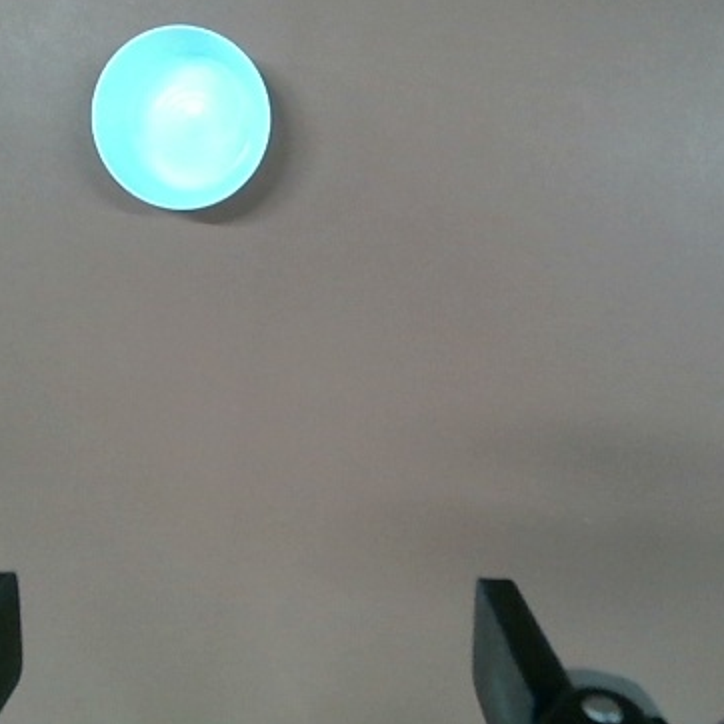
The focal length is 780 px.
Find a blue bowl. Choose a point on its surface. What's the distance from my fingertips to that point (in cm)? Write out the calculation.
Where the fingertips would meet: pixel (254, 594), depth ≈ 16.4 cm
Blue bowl: pixel (183, 99), depth ≈ 54.4 cm
Forward = object depth − fingertip depth = 54.4 − 16.4 = 38.0 cm
Right of the fingertips ≈ -7.5 cm
Down from the fingertips ≈ -21.0 cm
Total distance = √(forward² + right² + down²) = √(38.0² + (-7.5)² + (-21.0)²) = 44.1 cm
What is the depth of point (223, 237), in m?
0.562
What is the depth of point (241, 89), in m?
0.537
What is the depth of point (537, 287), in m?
0.557
